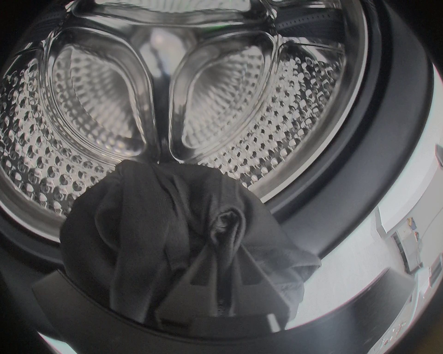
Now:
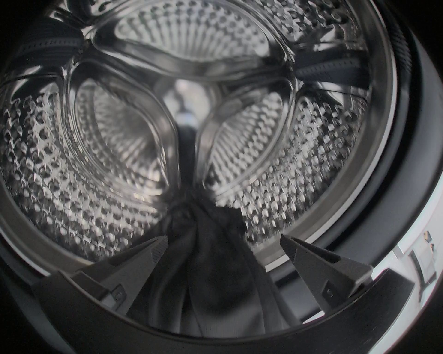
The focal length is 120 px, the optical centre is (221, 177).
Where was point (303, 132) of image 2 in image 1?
[285, 87]
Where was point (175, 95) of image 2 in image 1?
[150, 47]
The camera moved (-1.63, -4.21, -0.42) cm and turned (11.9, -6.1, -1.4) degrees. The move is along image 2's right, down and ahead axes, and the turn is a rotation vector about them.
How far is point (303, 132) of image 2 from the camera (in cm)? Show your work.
Same point in image 1: (285, 87)
Lens distortion: too large to triangulate
Depth by eye ≈ 20.3 cm
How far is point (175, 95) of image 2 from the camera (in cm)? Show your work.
Same point in image 1: (150, 47)
Lens distortion: too large to triangulate
Depth by eye ≈ 15.2 cm
